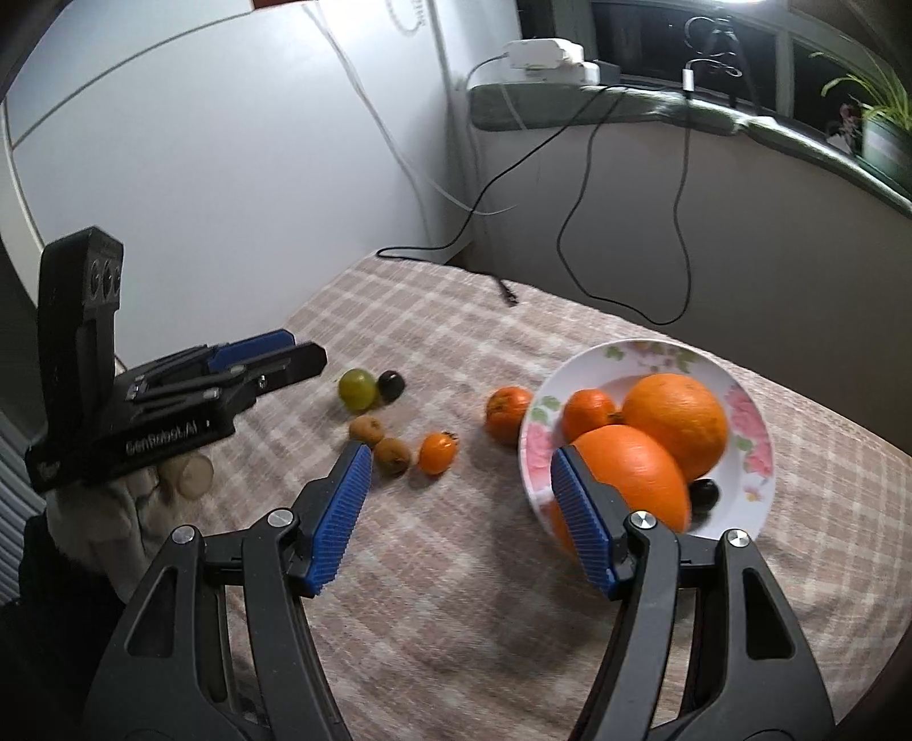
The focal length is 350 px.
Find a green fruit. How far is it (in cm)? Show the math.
Pixel: (356, 387)
Edge pixels: (338, 390), (377, 390)
Size in pixels = 377 - 338 = 39 px
True size ≈ 3.3 cm
Depth = focal length · true size / size in pixels = 350 · 3.3 / 39 = 29.6 cm
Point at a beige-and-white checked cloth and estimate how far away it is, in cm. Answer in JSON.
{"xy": [454, 623], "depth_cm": 16.1}
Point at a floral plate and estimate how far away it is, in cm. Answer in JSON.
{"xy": [745, 472], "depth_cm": 16.4}
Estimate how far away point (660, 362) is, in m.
0.23
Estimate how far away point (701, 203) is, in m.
0.38
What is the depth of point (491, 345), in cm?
31.4
